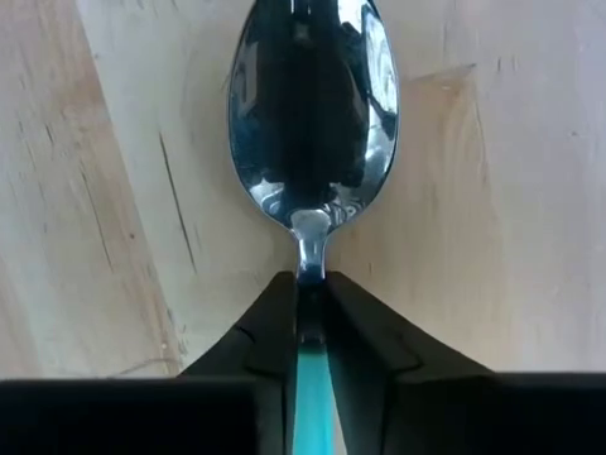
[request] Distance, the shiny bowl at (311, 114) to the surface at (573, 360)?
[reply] 3.6 inches
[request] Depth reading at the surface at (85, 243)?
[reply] 4.2 inches
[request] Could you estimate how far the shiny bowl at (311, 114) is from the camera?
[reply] 3.3 inches
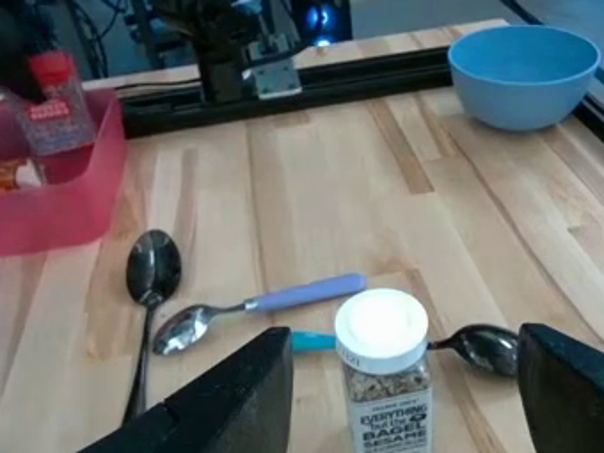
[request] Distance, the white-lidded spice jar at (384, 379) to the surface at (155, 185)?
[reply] 15.7 inches
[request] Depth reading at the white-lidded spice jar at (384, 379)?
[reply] 10.6 inches
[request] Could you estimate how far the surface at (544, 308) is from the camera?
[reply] 15.8 inches
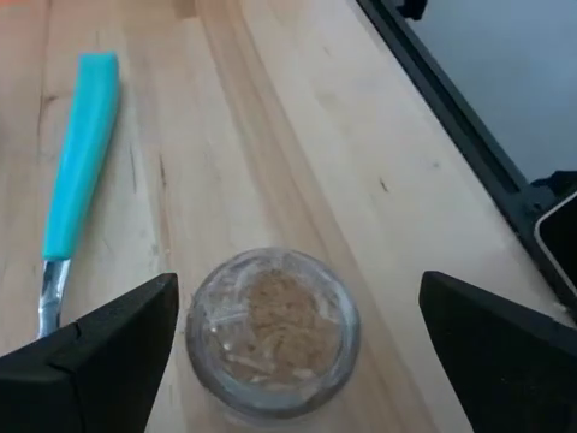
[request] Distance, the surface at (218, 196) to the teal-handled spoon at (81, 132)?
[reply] 2.6 inches
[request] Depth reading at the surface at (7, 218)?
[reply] 5.9 inches
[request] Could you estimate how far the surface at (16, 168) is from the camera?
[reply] 6.4 inches
